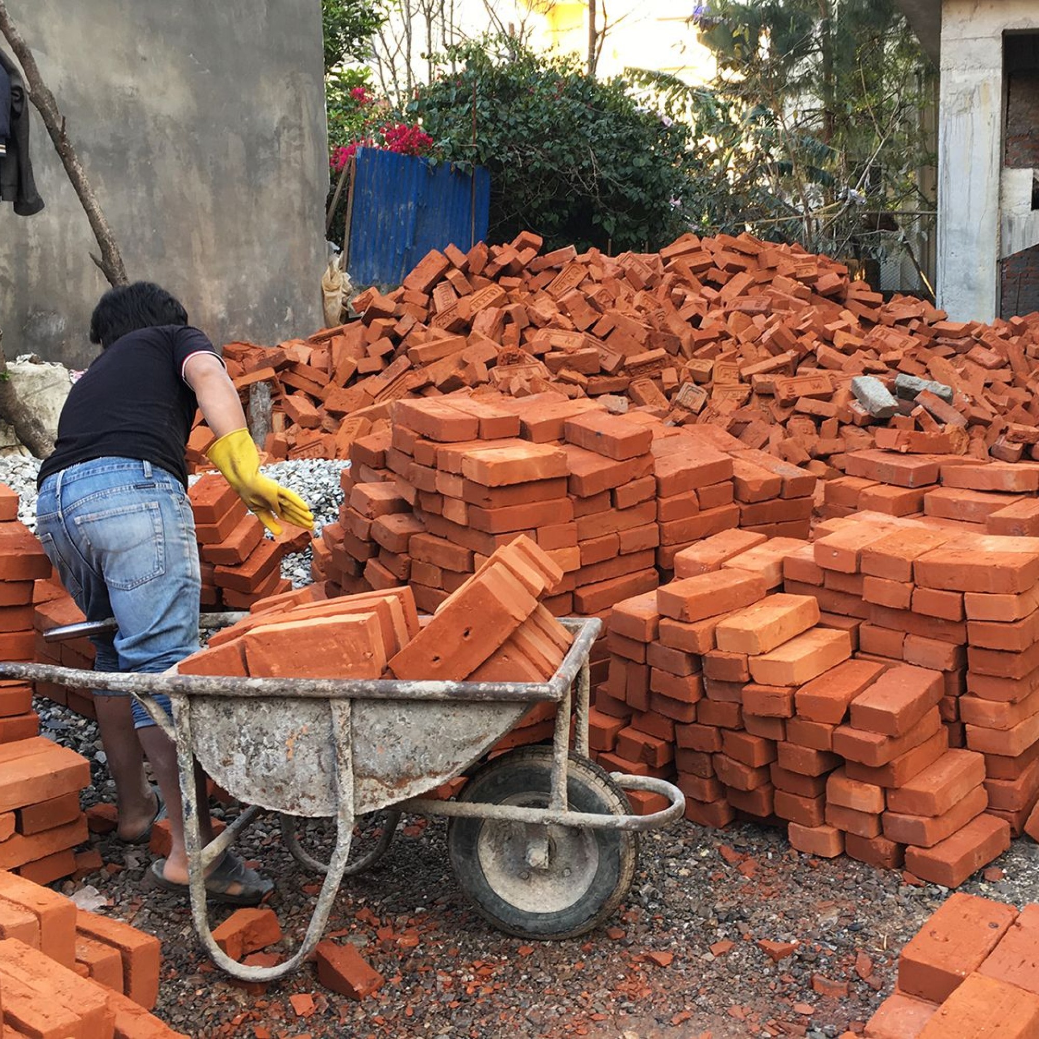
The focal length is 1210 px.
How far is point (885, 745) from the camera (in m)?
4.164
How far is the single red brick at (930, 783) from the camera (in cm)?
421.5
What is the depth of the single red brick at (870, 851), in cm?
422.7
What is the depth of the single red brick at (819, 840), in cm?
431.2
